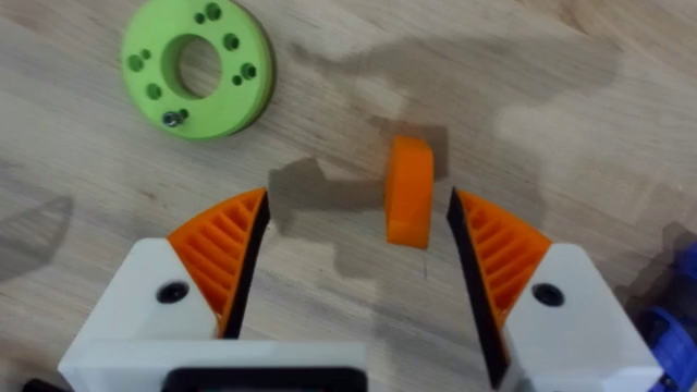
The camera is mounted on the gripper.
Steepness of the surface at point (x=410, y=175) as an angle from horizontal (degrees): 59
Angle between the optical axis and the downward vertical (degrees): 16
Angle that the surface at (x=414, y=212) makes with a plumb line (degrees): 53
